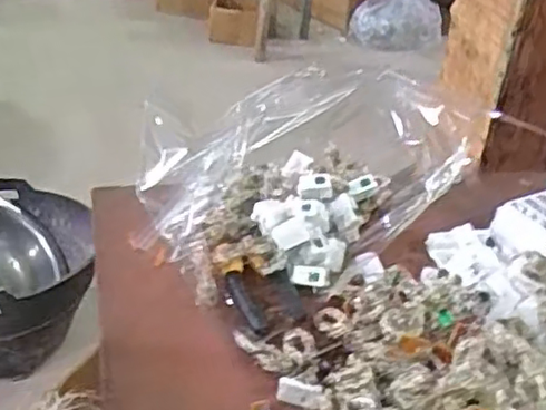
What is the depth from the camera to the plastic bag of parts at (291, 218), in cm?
62.1
